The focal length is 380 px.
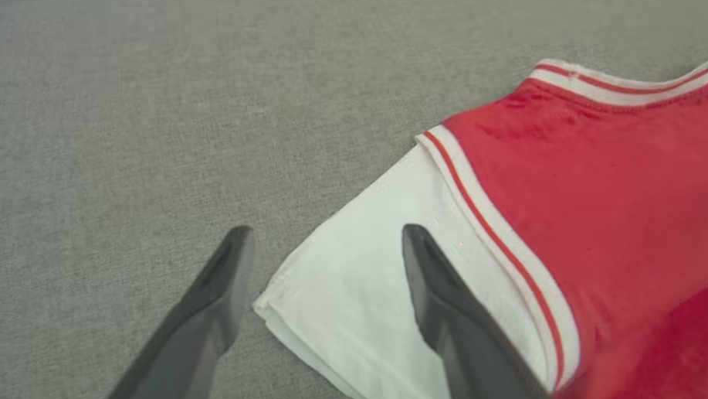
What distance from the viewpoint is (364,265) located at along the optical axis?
0.592ft

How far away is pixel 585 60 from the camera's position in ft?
0.872

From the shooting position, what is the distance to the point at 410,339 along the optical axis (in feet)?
0.560

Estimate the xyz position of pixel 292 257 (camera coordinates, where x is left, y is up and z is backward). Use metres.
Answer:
(0.030, -0.027, -0.178)

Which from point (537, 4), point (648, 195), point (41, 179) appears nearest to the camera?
point (41, 179)

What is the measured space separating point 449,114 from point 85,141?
0.668ft

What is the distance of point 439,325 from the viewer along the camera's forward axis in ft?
0.263

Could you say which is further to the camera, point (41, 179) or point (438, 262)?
point (41, 179)

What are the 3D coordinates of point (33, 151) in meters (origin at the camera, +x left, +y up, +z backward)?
(0.170, 0.026, -0.181)

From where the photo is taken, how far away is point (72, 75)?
20.4 centimetres

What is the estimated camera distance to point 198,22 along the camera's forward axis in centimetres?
23.6

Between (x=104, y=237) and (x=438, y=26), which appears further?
(x=438, y=26)

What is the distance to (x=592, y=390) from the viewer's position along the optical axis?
0.522 ft

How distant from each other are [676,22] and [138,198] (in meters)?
0.401

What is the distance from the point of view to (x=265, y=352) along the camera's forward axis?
161 millimetres

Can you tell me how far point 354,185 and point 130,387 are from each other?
0.494 feet

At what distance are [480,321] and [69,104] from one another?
234 mm

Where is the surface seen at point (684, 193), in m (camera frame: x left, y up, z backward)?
(-0.178, 0.003, -0.216)

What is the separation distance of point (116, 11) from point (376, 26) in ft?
0.566

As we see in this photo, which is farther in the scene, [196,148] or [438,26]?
[438,26]

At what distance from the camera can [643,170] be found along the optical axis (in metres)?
0.223

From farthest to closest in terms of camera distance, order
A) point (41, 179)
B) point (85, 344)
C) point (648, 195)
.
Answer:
point (648, 195)
point (41, 179)
point (85, 344)

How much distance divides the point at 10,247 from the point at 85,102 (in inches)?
3.44
